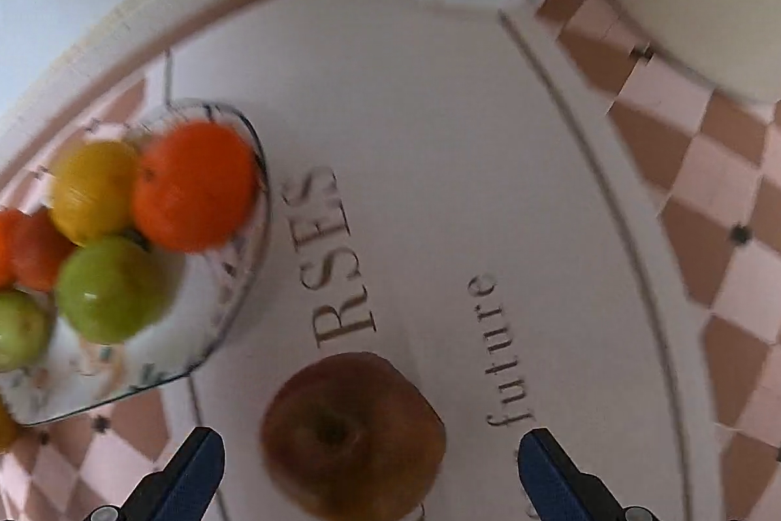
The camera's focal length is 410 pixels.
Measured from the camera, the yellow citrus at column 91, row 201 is 161 mm away.
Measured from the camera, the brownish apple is 120 mm away.
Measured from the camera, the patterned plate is 208 mm away.
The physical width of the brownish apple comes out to 61 mm.
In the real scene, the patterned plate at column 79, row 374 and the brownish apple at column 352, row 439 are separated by 199 mm, point to point.
